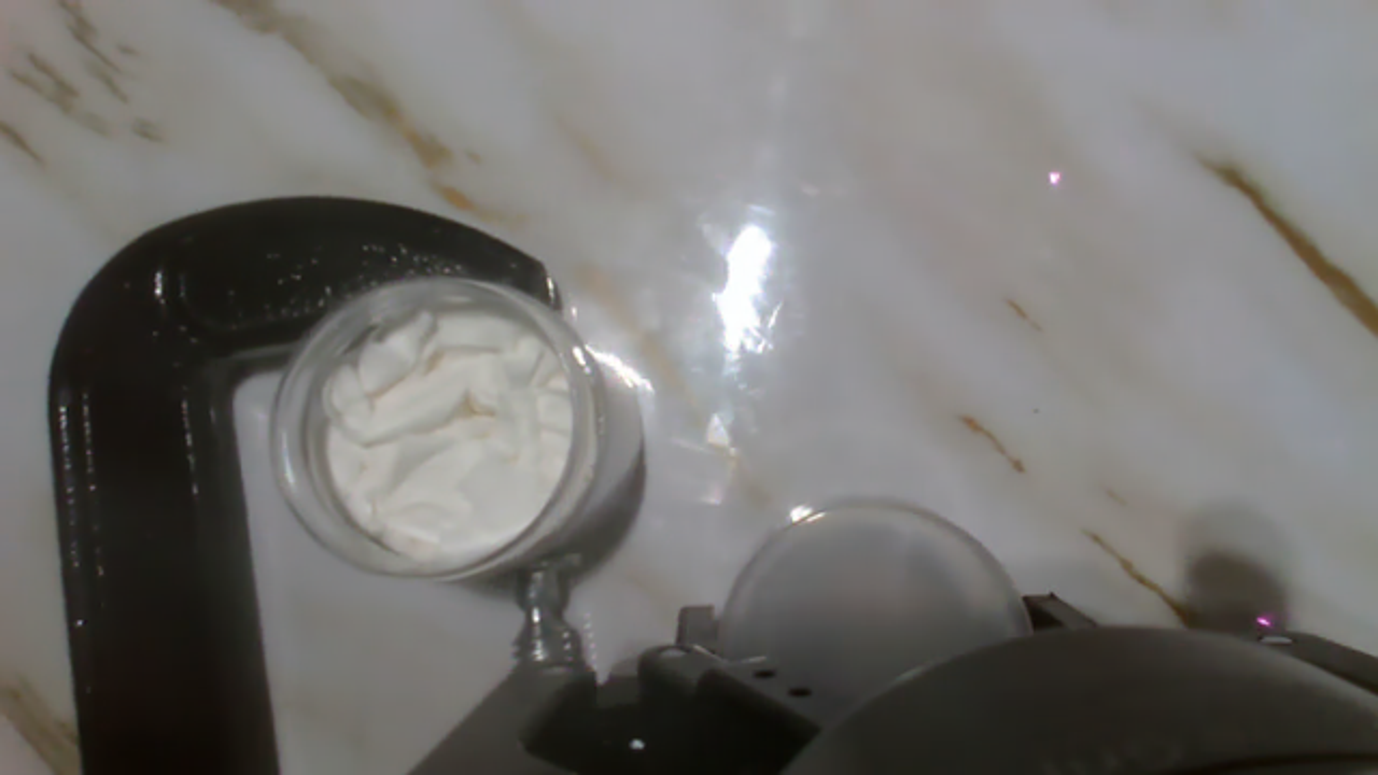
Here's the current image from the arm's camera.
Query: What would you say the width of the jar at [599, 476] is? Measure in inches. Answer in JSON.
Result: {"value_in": 2.5}
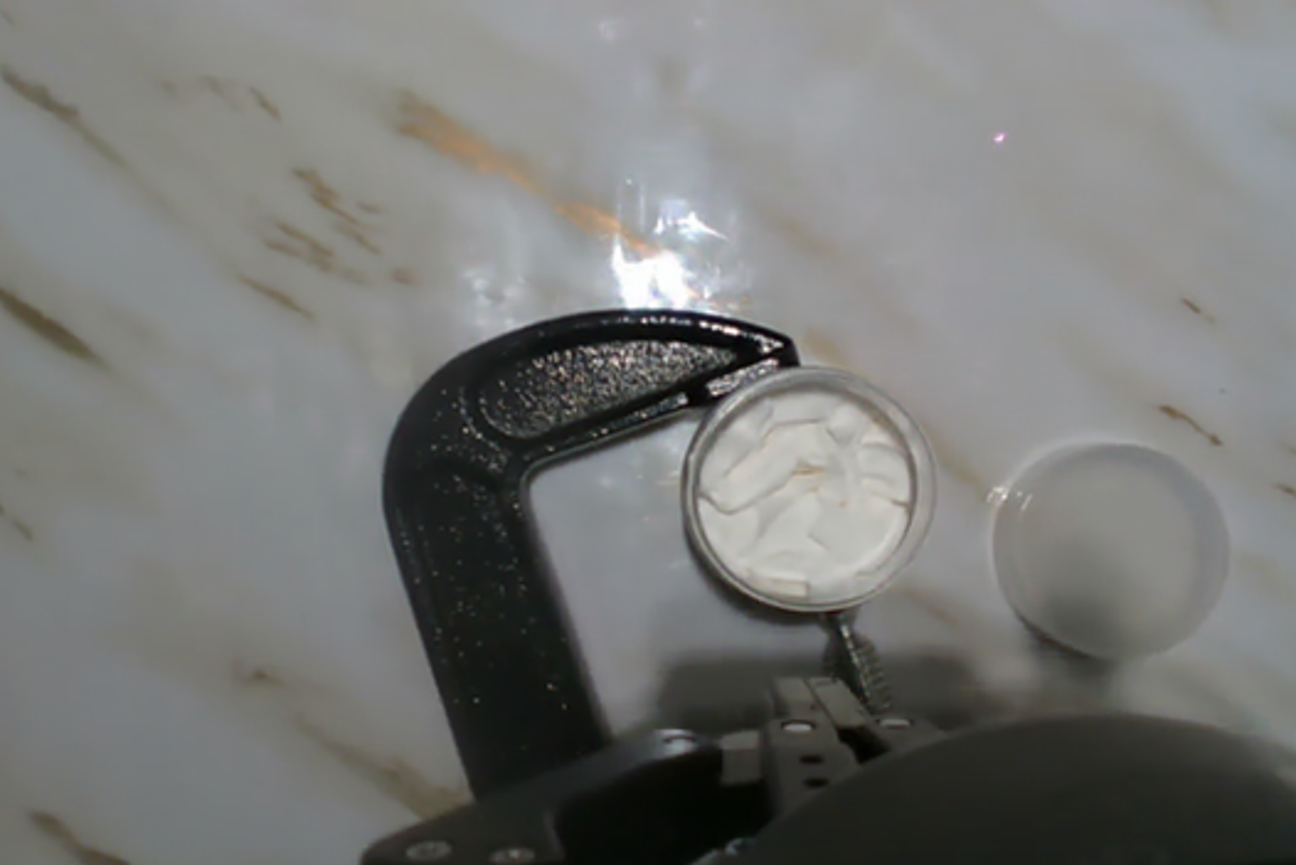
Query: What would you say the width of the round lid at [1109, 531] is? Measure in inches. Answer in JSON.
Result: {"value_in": 2.8}
